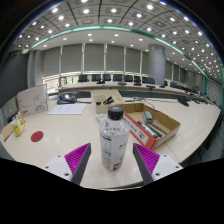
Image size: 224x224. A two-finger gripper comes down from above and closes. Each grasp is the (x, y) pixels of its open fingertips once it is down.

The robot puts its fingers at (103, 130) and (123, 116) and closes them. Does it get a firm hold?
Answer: Yes

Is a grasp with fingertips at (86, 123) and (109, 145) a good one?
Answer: No

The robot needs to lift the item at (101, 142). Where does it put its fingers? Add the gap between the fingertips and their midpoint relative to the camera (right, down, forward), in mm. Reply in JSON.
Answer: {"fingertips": [[97, 118], [133, 125]], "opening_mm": 81, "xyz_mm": [4, 21, 183]}

